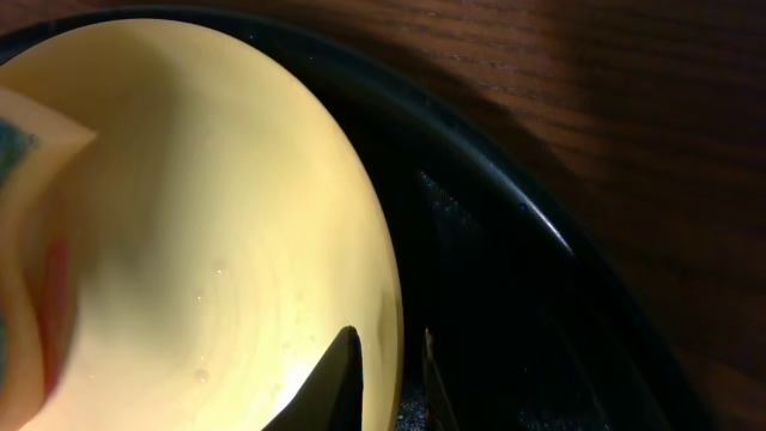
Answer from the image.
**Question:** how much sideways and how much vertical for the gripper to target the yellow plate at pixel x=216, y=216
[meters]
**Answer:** Left by 0.055 metres, then up by 0.017 metres

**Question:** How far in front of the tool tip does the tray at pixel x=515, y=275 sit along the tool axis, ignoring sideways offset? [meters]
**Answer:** Approximately 0.020 metres

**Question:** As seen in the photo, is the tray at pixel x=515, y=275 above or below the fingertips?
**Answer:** Above

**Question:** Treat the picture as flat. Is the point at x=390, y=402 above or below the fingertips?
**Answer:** Below

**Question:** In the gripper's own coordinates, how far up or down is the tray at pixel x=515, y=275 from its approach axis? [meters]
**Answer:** Up by 0.010 metres

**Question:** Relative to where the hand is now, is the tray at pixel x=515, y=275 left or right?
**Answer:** Right

